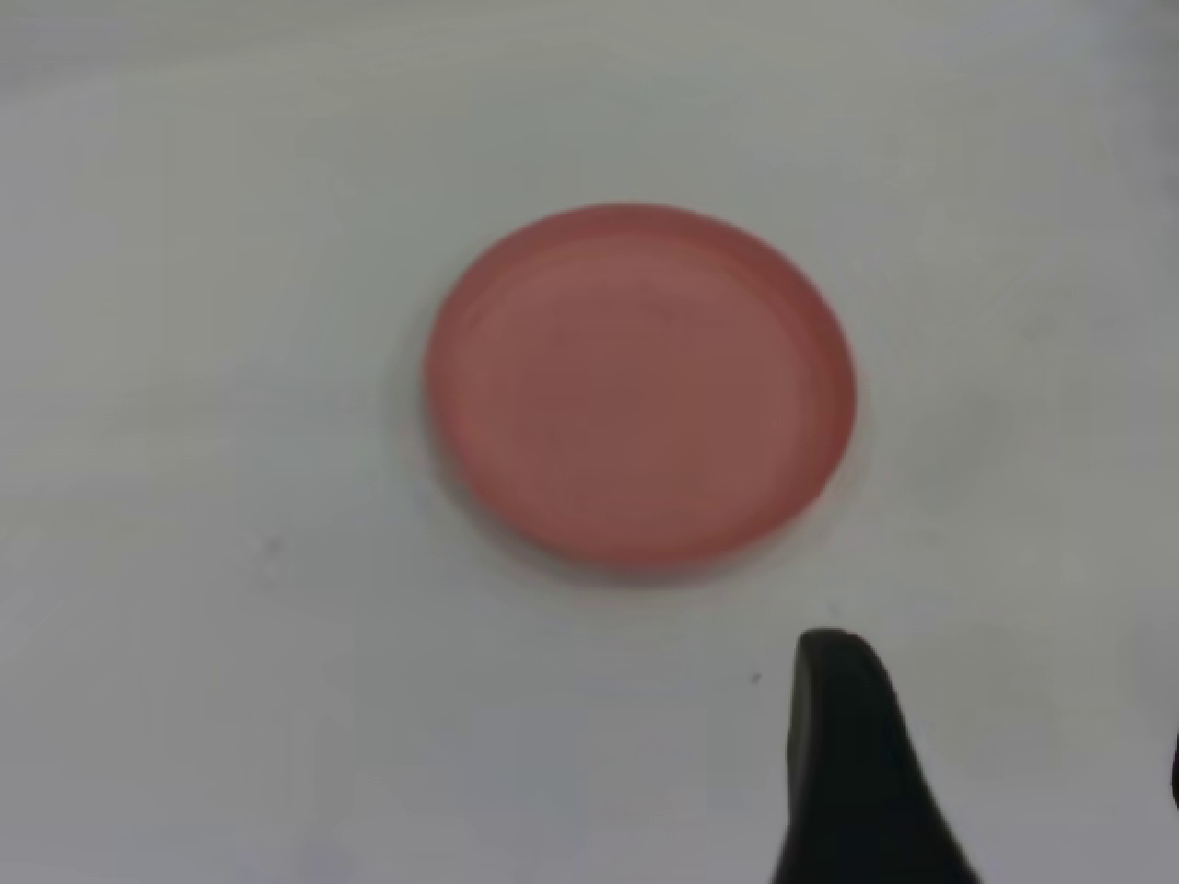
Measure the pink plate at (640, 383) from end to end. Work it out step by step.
Actual size ≈ 19.9 cm
Edge pixels: (426, 388), (855, 388)
Apparent size = 855 - 426 = 429 px
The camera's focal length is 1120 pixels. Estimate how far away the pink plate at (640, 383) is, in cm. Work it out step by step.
Distance from the camera = focal length × actual size / apparent size = 1120 × 19.9 / 429 = 52.0 cm
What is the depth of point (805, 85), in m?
0.645
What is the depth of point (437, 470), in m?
0.509
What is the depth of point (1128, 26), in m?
0.684
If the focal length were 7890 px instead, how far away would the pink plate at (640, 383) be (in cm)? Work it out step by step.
Distance from the camera = focal length × actual size / apparent size = 7890 × 19.9 / 429 = 366.0 cm
